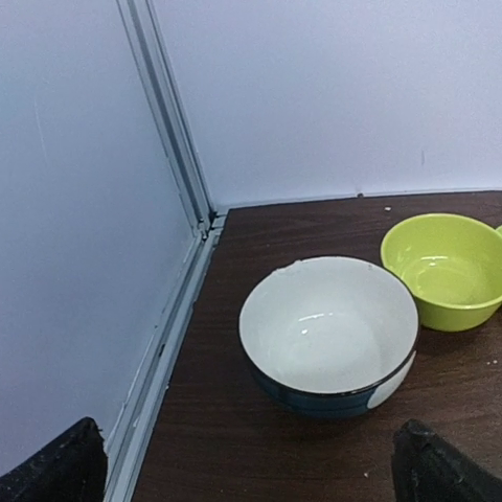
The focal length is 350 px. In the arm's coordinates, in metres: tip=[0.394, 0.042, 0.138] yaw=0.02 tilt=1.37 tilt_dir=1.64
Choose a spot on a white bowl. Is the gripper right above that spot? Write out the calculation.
White bowl: pixel (328, 335)
Where the gripper would land: below the image
Gap right in the image ≈ 0.037 m
Gap up in the image ≈ 0.125 m
Image right, in the arm's axes = (cos(yaw), sin(yaw)) = (cos(0.02), sin(0.02)) = (1.000, 0.020)
Image up, in the arm's axes = (-sin(yaw), cos(yaw)) = (-0.020, 1.000)
Move = gap right * image right + gap up * image up = 0.037 * (1.000, 0.020) + 0.125 * (-0.020, 1.000) = (0.034, 0.126) m
New position = tip + move = (0.394, 0.042) + (0.034, 0.126) = (0.428, 0.168) m
Distance to move = sqrt(0.034^2 + 0.126^2) = 0.131 m
Lined up (within 0.02 m)? 0.131 >= 0.02, so no
